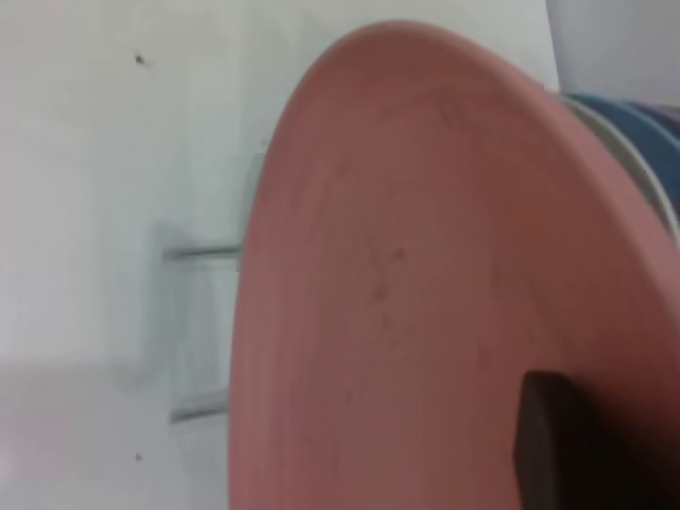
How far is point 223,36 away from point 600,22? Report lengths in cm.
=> 29.9
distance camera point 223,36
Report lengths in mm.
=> 376
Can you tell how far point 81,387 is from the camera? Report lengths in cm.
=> 31.7
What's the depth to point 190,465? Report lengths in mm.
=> 339
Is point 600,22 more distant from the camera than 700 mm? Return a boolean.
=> False
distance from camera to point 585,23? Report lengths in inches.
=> 20.1
